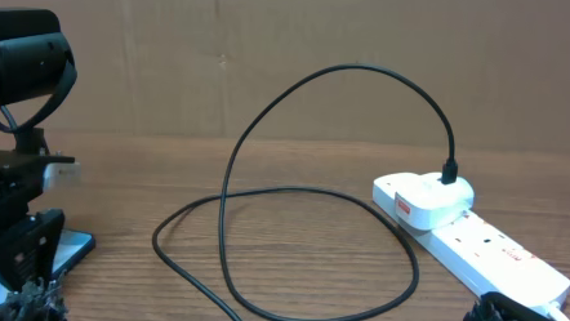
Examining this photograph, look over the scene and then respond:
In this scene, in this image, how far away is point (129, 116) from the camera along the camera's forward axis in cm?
65.7

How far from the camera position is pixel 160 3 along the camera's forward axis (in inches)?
22.76

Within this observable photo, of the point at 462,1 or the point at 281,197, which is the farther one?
the point at 462,1

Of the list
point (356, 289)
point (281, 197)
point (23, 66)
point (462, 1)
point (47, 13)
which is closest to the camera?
point (23, 66)

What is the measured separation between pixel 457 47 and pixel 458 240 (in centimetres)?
29.5

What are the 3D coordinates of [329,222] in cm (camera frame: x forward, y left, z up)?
(44.2, -4.7, -6.5)

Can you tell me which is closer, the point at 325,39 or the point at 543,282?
the point at 543,282

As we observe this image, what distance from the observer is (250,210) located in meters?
0.461

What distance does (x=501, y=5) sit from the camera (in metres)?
0.527

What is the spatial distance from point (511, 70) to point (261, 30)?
13.29 inches

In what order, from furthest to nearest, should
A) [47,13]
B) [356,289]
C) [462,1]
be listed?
[462,1] → [356,289] → [47,13]

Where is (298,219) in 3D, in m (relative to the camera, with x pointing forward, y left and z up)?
(0.445, -0.014, -0.063)

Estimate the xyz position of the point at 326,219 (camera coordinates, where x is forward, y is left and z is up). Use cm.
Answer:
(44.5, -4.4, -6.3)

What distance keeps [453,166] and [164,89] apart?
1.412 feet

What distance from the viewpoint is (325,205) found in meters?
0.471

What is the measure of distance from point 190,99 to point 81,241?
297 mm

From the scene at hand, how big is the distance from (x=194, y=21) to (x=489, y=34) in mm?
394

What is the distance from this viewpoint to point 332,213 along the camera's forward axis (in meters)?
0.457

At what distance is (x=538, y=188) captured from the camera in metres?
0.501

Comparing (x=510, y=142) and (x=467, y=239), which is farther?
(x=510, y=142)

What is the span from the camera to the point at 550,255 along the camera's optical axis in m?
0.392

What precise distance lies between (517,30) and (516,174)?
0.184m

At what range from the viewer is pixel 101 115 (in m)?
0.663
